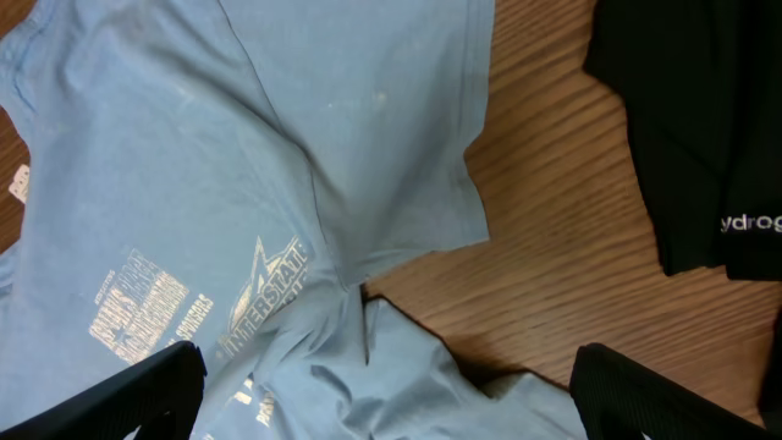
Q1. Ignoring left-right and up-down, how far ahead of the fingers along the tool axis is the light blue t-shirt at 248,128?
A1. about 18.0 cm

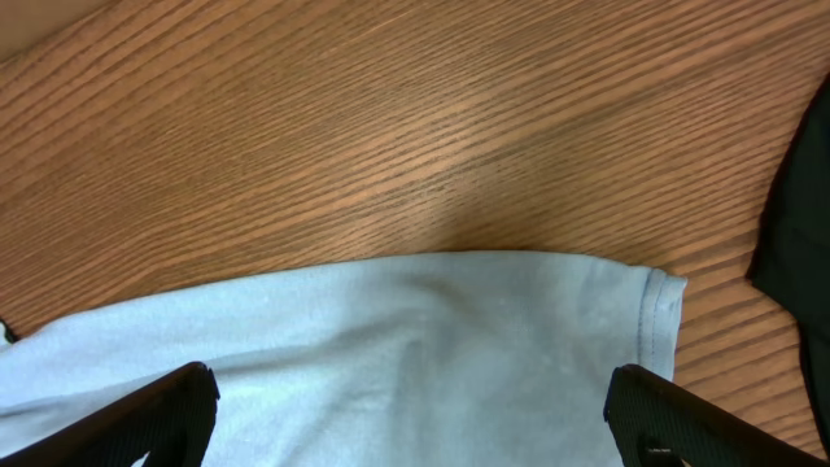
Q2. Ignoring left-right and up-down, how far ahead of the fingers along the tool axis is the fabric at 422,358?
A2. about 10.6 cm

